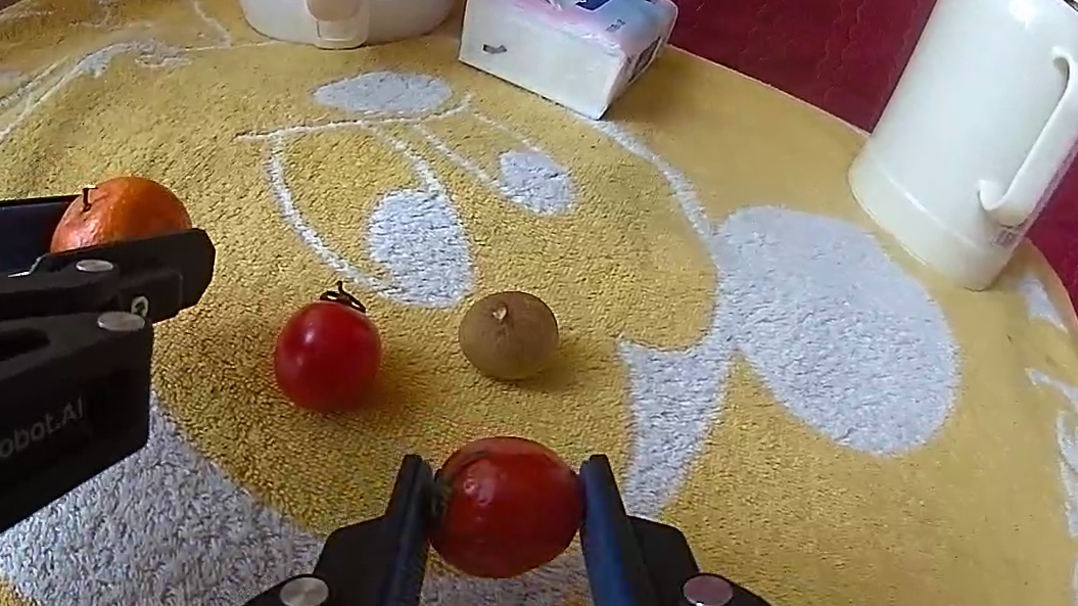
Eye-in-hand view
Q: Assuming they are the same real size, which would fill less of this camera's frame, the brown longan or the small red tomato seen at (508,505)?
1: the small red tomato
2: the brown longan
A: 2: the brown longan
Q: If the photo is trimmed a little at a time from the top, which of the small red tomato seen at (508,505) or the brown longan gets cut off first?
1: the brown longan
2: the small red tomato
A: 1: the brown longan
